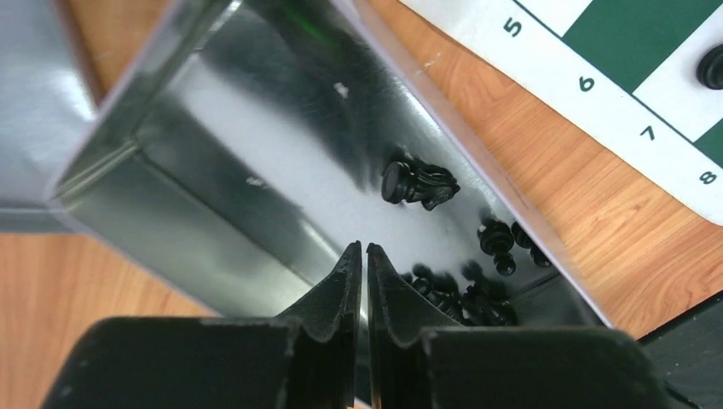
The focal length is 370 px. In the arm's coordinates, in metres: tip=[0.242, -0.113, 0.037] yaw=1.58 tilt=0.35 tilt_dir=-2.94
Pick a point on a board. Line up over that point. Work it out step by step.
Board: at (604, 55)
Where the gripper would land: (369, 213)
Offset right in the image ≈ 0.085 m
Offset up in the image ≈ 0.072 m
Image right, in the arm's axes = (cos(yaw), sin(yaw)) = (cos(1.58), sin(1.58)) = (-0.009, 1.000)
Image up, in the arm's axes = (-sin(yaw), cos(yaw)) = (-1.000, -0.009)
Move = offset right × image right + offset up × image up = 0.085 × (-0.009, 1.000) + 0.072 × (-1.000, -0.009) = (-0.073, 0.084) m
Goal = tip + move = (0.242, -0.113) + (-0.073, 0.084) = (0.169, -0.029) m
Length of the move = √((-0.073)² + 0.084²) = 0.111 m
Already lined up (within 0.02 m)? 0.111 ≥ 0.02, so no
